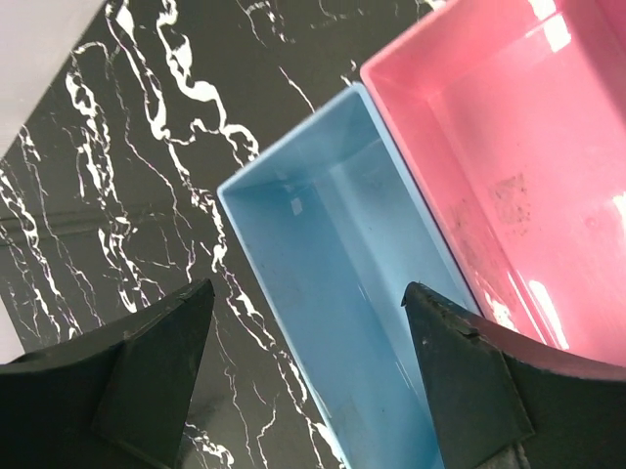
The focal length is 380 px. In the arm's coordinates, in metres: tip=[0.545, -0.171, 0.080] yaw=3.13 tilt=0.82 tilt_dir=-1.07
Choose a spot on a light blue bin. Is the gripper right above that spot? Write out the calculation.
Light blue bin: pixel (331, 219)
Spot straight below the gripper: (364, 257)
Offset right in the image ≈ -0.019 m
Offset up in the image ≈ 0.019 m
Image right, in the arm's axes = (cos(yaw), sin(yaw)) = (cos(3.13), sin(3.13)) = (-1.000, 0.012)
Image up, in the arm's axes = (-sin(yaw), cos(yaw)) = (-0.012, -1.000)
Move = offset right × image right + offset up × image up = -0.019 × (-1.000, 0.012) + 0.019 × (-0.012, -1.000) = (0.019, -0.019) m
New position = tip + move = (0.545, -0.171) + (0.019, -0.019) = (0.564, -0.190) m
Distance to move = √(0.019² + (-0.019)²) = 0.027 m
Lined up (within 0.02 m)? 0.027 ≥ 0.02, so no
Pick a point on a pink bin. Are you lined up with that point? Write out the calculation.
Pink bin: pixel (499, 95)
Spot straight below the gripper: (364, 257)
Offset right in the image ≈ 0.059 m
Offset up in the image ≈ 0.078 m
Image right, in the arm's axes = (cos(yaw), sin(yaw)) = (cos(3.13), sin(3.13)) = (-1.000, 0.012)
Image up, in the arm's axes = (-sin(yaw), cos(yaw)) = (-0.012, -1.000)
Move = offset right × image right + offset up × image up = 0.059 × (-1.000, 0.012) + 0.078 × (-0.012, -1.000) = (-0.060, -0.077) m
New position = tip + move = (0.545, -0.171) + (-0.060, -0.077) = (0.485, -0.248) m
Distance to move = √((-0.060)² + (-0.077)²) = 0.098 m
Lined up (within 0.02 m)? 0.098 ≥ 0.02, so no
